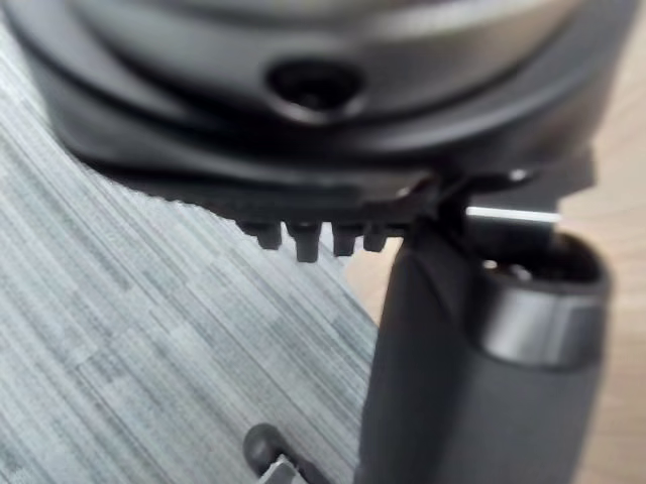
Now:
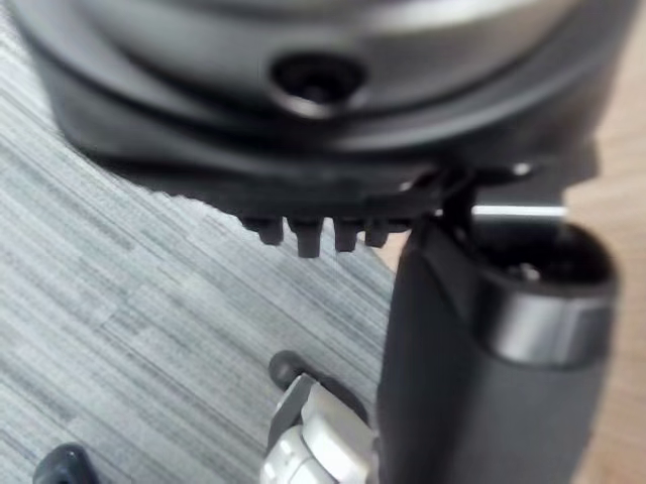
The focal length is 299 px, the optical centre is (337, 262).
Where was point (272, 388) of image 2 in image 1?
[243, 468]
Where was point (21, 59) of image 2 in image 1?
hidden
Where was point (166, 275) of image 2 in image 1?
[156, 321]
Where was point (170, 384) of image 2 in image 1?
[132, 446]
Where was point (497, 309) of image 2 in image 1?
on the gripper
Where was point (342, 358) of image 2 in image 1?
[326, 440]
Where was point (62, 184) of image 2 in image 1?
[77, 216]
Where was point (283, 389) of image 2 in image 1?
[256, 472]
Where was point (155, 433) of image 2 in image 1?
out of view
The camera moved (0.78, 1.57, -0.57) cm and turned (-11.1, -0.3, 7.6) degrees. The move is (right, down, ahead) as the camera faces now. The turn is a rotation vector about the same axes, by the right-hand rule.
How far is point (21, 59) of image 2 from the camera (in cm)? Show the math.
In image 1: hidden, so can't triangulate
Estimated depth ≈ 50.0 cm
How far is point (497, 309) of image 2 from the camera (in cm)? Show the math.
In image 1: it moves with the camera, so can't triangulate
Estimated depth ≈ 4.2 cm
